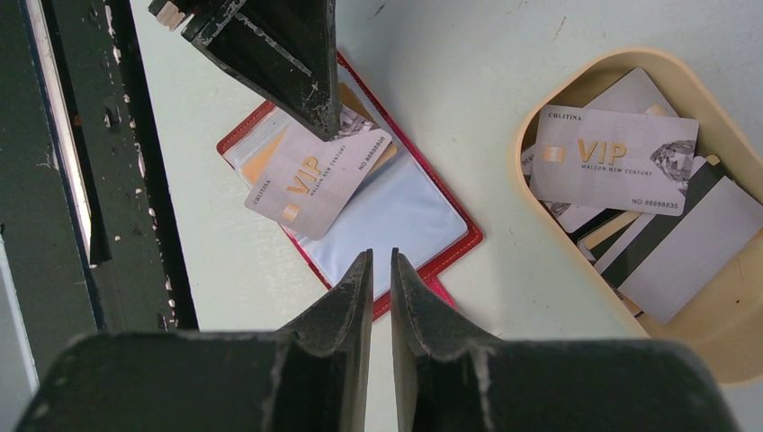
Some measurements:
> Compared to 20 millimetres, is the card @ <613, 159> wider?
Yes
> i need the depth for the card @ <613, 159>
A rough figure will do. Don't use digits.
Two hundred sixteen millimetres
> Please, the length of the card @ <613, 159>? A rough figure will do. Don't use digits.
Eighty-four millimetres
